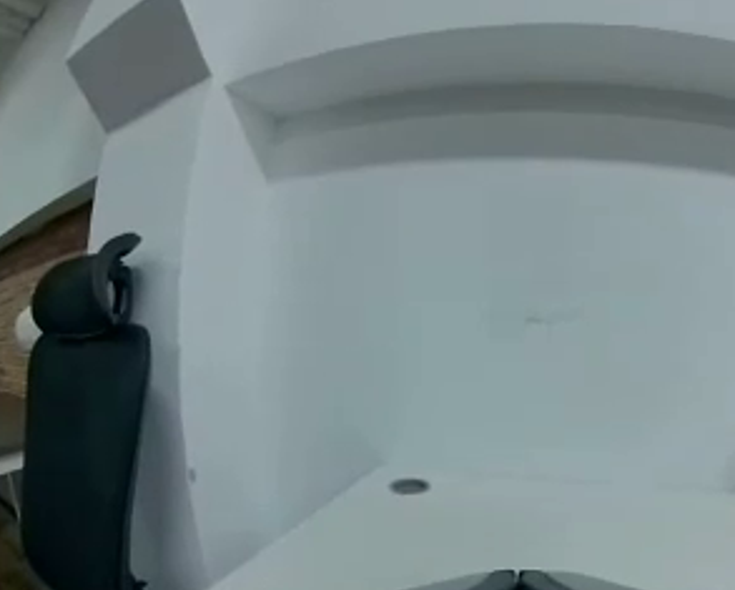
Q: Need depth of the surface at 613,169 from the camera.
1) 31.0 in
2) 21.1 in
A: 2
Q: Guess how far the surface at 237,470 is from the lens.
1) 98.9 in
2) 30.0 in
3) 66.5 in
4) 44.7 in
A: 2
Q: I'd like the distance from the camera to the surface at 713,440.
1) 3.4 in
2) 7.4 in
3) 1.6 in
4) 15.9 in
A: 4
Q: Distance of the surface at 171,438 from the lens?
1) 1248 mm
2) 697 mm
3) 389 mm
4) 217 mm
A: 2
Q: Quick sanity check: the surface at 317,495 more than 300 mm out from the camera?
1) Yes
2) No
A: 1
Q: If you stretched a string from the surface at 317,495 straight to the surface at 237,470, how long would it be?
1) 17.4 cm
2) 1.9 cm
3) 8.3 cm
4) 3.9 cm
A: 1
